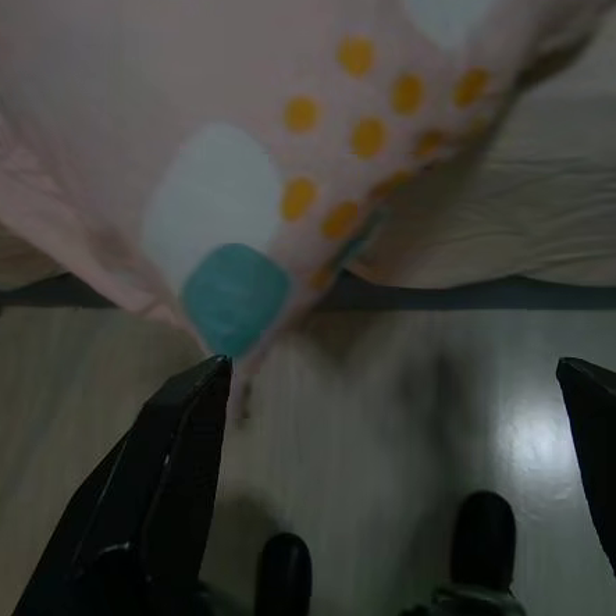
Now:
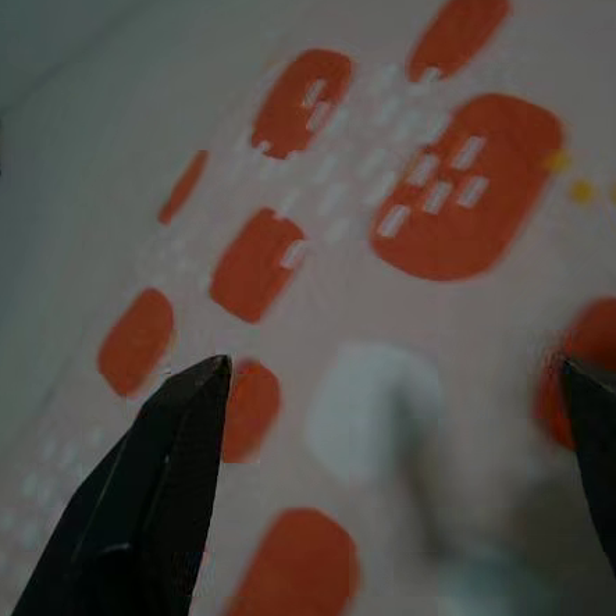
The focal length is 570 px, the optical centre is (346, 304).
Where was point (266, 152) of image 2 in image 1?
out of view
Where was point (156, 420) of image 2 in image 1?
on the gripper
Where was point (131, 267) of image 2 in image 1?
out of view
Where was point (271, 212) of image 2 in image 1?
out of view
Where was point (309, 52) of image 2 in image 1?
out of view
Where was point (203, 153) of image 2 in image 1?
out of view
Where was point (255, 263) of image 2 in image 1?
out of view
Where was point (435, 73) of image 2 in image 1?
out of view
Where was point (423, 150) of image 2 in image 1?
out of view
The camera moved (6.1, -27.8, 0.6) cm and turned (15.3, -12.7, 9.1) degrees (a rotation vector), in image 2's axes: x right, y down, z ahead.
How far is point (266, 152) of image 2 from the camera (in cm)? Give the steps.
In image 1: out of view, so can't triangulate
Depth by eye ≈ 32.9 cm
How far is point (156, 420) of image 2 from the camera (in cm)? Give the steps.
In image 1: it moves with the camera, so can't triangulate
Depth by eye ≈ 8.3 cm
